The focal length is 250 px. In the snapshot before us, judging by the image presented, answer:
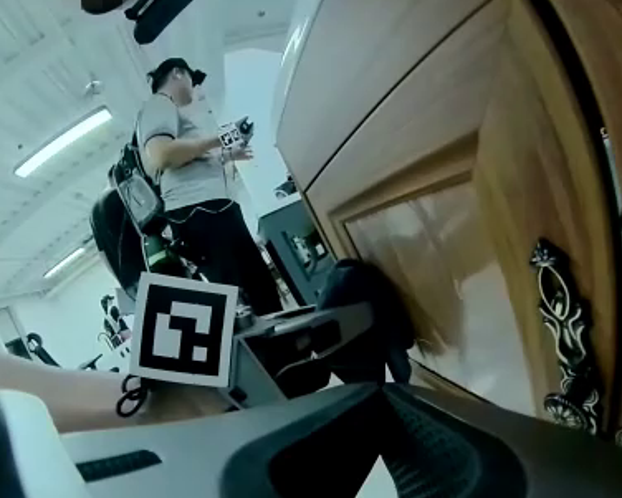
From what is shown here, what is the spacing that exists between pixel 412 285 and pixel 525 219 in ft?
0.406

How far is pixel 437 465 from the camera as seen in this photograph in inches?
2.30

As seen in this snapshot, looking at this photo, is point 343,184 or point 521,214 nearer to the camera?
point 521,214

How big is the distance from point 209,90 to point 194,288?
3.570 meters

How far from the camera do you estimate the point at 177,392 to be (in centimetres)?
15.7

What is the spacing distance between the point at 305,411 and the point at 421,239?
0.116 metres

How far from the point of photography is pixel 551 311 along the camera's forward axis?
0.063 metres

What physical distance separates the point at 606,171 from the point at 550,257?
3.5 centimetres

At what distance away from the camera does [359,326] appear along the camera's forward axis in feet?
0.682

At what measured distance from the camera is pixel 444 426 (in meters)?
0.059

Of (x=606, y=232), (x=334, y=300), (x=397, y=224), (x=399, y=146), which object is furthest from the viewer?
(x=334, y=300)

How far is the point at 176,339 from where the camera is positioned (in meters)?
0.149

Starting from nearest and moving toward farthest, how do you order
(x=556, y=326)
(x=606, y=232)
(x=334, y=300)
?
1. (x=606, y=232)
2. (x=556, y=326)
3. (x=334, y=300)

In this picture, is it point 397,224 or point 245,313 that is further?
point 245,313

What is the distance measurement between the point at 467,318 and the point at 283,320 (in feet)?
0.461

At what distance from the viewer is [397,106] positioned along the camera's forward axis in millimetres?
102

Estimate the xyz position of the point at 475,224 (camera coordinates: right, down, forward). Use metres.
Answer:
(0.074, -0.013, 0.098)

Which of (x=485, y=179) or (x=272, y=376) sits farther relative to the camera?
(x=272, y=376)

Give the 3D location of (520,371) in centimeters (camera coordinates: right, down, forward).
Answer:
(12.0, 7.4, 10.3)

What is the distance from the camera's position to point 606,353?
45 mm

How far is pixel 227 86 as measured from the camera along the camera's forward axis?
3145mm

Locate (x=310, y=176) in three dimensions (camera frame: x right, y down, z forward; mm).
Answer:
(-2, -72, 251)

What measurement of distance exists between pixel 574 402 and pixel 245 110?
12.528ft
